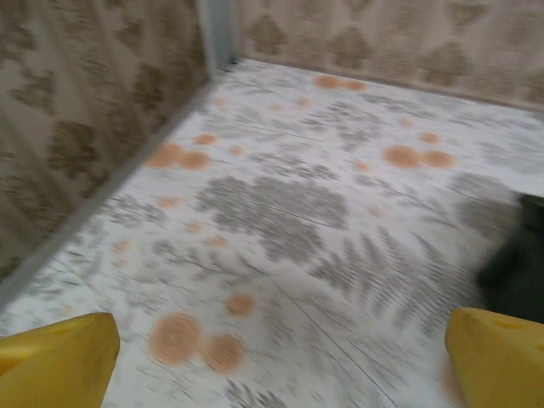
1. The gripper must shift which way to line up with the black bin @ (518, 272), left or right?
right
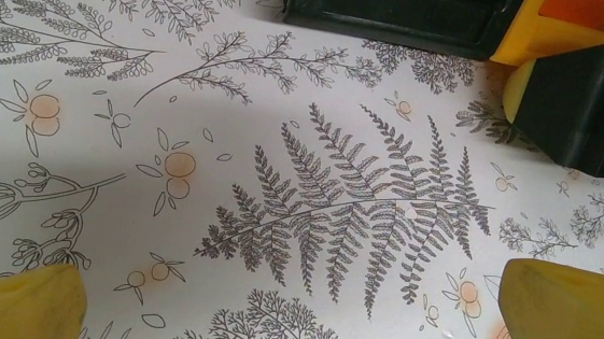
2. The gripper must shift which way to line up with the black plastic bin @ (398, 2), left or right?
right
